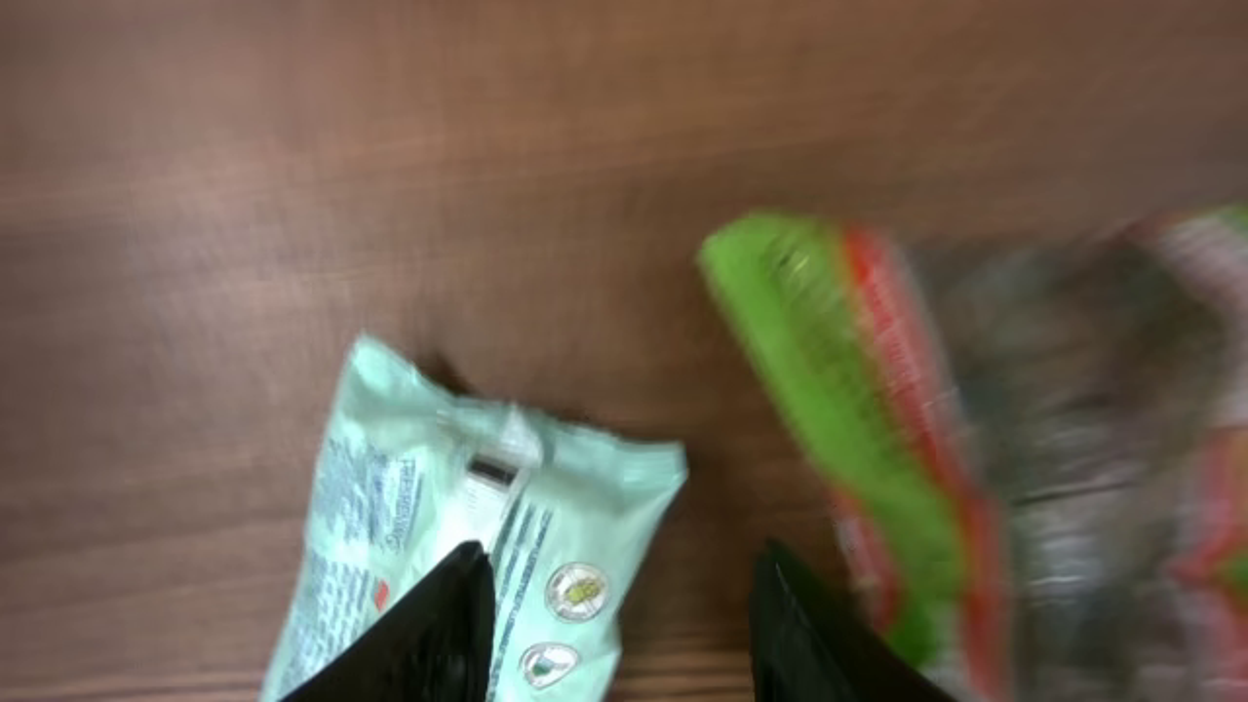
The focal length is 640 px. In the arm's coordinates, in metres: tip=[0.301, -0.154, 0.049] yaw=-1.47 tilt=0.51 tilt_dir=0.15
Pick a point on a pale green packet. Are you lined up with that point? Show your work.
Pale green packet: pixel (449, 468)
Spot straight below the gripper: (626, 519)
Error right in the picture: about -0.037 m
Error up in the picture: about 0.011 m
Picture right, in the arm's axes = (cos(yaw), sin(yaw)) = (cos(-1.47), sin(-1.47)) = (0.101, -0.995)
Picture up, in the arm's axes = (-sin(yaw), cos(yaw)) = (0.995, 0.101)
Move = error right * picture right + error up * picture up = -0.037 * (0.101, -0.995) + 0.011 * (0.995, 0.101) = (0.007, 0.038) m
New position = tip + move = (0.301, -0.154) + (0.007, 0.038) = (0.308, -0.116) m
Distance to move = sqrt(0.007^2 + 0.038^2) = 0.039 m
Lined up (within 0.02 m)? 0.039 >= 0.02, so no
